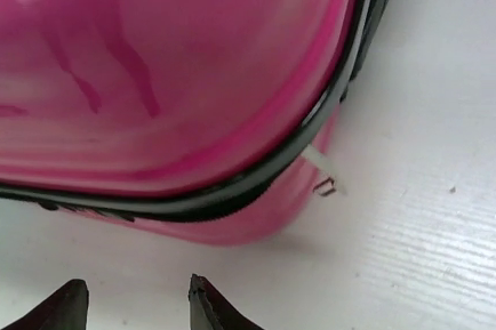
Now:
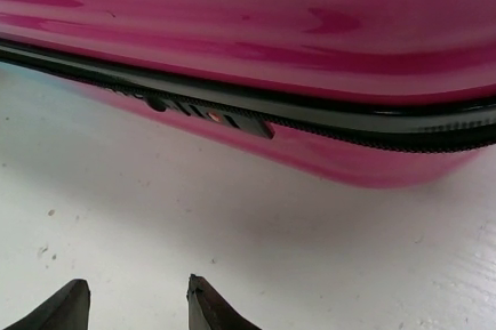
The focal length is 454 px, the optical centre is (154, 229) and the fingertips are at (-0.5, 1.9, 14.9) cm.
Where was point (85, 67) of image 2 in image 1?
out of view
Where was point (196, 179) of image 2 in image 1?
[105, 256]
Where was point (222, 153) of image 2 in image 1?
[122, 232]
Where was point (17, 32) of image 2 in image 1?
out of view
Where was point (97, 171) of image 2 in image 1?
[27, 260]
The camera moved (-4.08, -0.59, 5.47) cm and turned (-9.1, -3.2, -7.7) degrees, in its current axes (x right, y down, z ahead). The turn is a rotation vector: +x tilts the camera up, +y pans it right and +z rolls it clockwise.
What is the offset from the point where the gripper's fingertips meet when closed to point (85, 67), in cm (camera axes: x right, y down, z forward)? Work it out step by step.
In image 1: out of view, so can't triangulate
Estimated depth ≈ 16.7 cm
Right of the camera = (x − centre x) × depth / focal length = (85 − 154) × 16.7 / 454 = -2.5 cm
Down from the camera = (y − centre y) × depth / focal length = (67 − 229) × 16.7 / 454 = -6.0 cm
Offset = (right, down, depth) − fingertips = (-2.5, -6.0, 16.7) − (-0.5, 1.9, 14.9) = (-2.0, -7.9, 1.8) cm
If I closed now, would that point be between the fingertips? no
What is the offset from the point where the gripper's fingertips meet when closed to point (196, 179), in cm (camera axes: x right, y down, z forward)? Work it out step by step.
In image 1: (105, 256)
Lens distortion: small
Without the rotation = (105, 256) rotated by (9.1, 3.2, 7.7) degrees = (132, 179)
Shift in x = 132 − 196 = -64 px
Pixels from centre = 132 − 154 = -22 px
Depth = (focal length × move right − pixels from centre × move ahead) / shift = (454 × (-4.08) − (-22) × 5.47) / (-64) = (-1852.32 − (-120.34)) / (-64) = -1731.98 / (-64) = 27.1 cm
Right of the camera = (x − centre x) × depth / focal length = (196 − 154) × 27.1 / 454 = 2.5 cm
Down from the camera = (y − centre y) × depth / focal length = (179 − 229) × 27.1 / 454 = -3.0 cm
Offset = (right, down, depth) − fingertips = (2.5, -3.0, 27.1) − (-0.5, 1.9, 14.9) = (3.0, -4.9, 12.2) cm
If I closed now, would that point be between the fingertips? no
